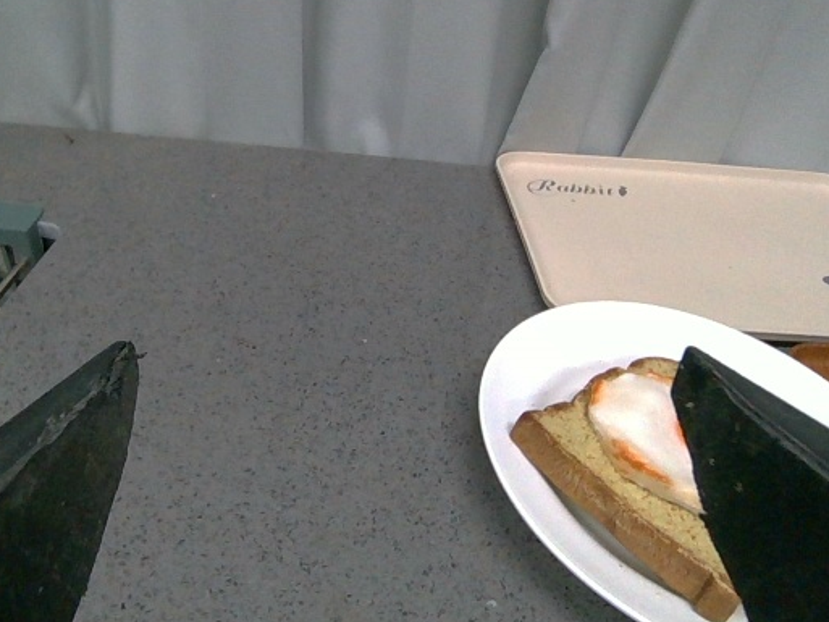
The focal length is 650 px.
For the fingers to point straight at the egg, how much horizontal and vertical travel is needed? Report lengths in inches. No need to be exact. Right 6in / down 7in.
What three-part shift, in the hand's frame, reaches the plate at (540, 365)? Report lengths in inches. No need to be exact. Right 4in / down 8in / forward 9in.
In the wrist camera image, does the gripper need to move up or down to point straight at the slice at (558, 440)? Down.
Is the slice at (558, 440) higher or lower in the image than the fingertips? Lower.
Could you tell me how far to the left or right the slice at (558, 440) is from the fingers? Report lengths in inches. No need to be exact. Right 4in.
